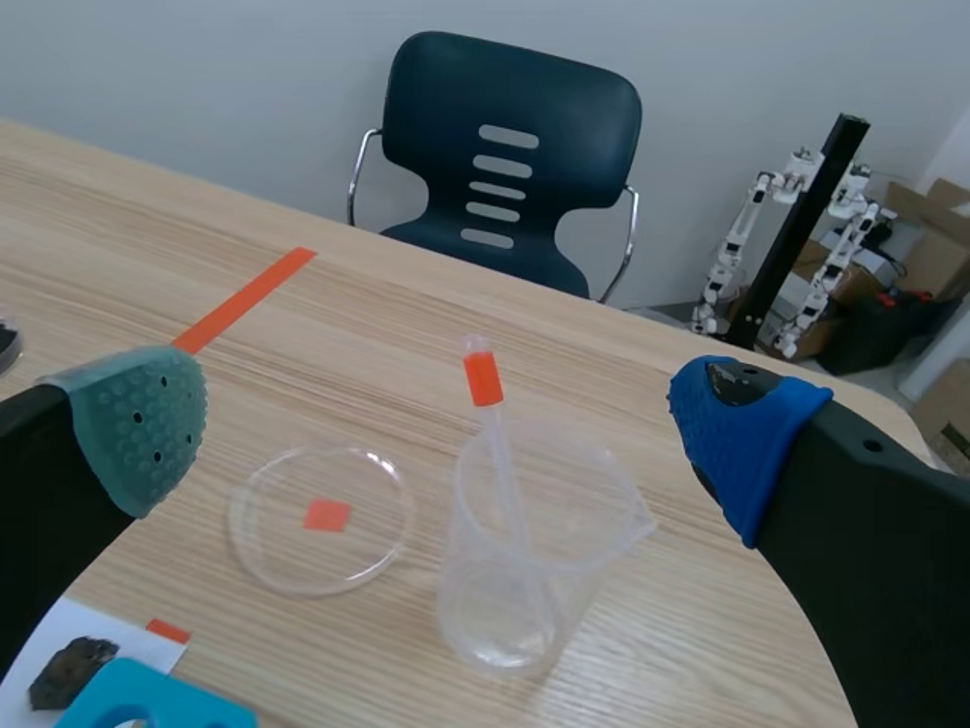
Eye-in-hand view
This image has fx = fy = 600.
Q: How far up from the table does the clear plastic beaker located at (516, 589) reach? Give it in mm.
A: about 97 mm
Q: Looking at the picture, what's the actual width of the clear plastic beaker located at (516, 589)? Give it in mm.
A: about 66 mm
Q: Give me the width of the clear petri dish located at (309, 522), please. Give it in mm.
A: about 94 mm
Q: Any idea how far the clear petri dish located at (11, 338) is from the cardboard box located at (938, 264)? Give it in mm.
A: about 2465 mm
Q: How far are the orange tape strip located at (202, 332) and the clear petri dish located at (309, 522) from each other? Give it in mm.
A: about 178 mm
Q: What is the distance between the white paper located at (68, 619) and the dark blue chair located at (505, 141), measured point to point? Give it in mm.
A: about 1004 mm
